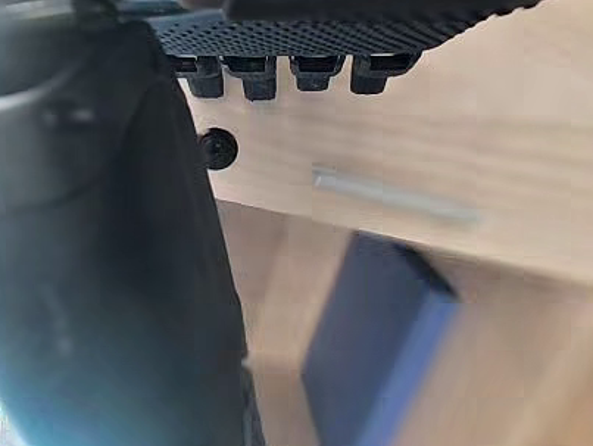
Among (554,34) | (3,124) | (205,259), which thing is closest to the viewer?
(3,124)

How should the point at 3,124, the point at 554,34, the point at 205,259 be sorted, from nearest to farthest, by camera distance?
the point at 3,124, the point at 205,259, the point at 554,34

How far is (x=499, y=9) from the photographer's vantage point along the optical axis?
0.203 ft

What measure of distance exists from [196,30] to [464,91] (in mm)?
185

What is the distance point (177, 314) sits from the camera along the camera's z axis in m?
0.065

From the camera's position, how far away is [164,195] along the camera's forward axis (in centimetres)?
6.0

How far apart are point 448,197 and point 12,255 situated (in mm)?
227

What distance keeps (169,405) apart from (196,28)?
0.058 metres

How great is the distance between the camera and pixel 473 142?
0.234 meters

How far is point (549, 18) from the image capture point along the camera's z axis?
21.6cm

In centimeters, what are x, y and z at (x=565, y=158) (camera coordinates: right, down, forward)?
(15.0, -3.6, 24.7)

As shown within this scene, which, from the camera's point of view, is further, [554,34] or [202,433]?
[554,34]

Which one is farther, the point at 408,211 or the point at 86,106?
the point at 408,211

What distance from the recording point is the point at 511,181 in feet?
0.810

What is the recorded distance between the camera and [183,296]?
2.57 inches

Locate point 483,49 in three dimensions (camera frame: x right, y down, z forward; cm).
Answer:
(9.2, -8.6, 21.6)

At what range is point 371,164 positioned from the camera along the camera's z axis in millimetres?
230

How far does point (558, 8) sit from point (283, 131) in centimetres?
15.0

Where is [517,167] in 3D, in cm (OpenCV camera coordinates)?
(12.1, -3.1, 24.4)

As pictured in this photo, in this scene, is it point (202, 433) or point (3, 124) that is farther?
point (202, 433)

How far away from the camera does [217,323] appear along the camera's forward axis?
0.237 feet

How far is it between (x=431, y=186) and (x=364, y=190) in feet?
0.124

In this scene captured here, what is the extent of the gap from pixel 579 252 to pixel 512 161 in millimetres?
82
